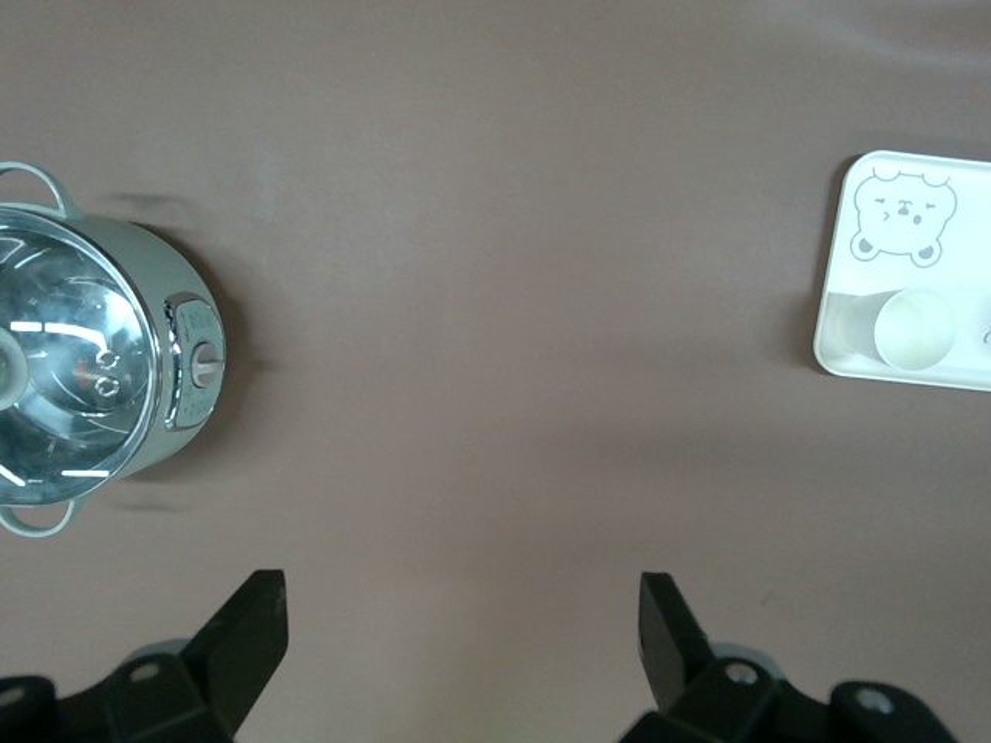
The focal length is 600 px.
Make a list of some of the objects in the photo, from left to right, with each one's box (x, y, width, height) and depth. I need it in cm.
white electric cooking pot: [0, 163, 225, 374]; 51.4 cm
white tray: [814, 152, 177, 238]; 52.0 cm
white cup: [835, 288, 122, 84]; 52.5 cm

